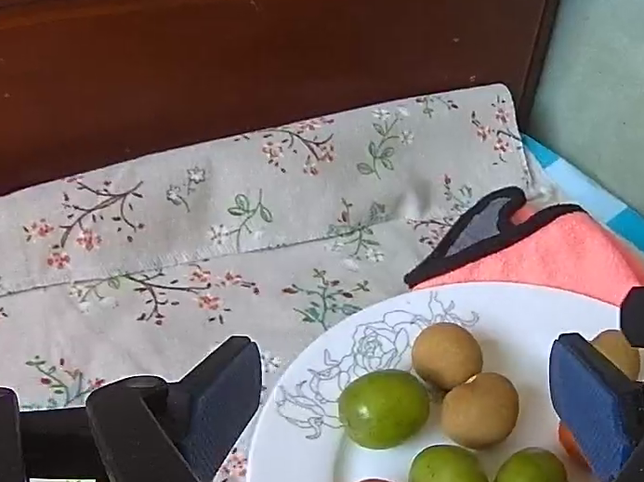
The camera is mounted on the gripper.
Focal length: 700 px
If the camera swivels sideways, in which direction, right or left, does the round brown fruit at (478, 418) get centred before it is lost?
right

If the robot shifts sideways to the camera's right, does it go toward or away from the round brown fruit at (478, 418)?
toward

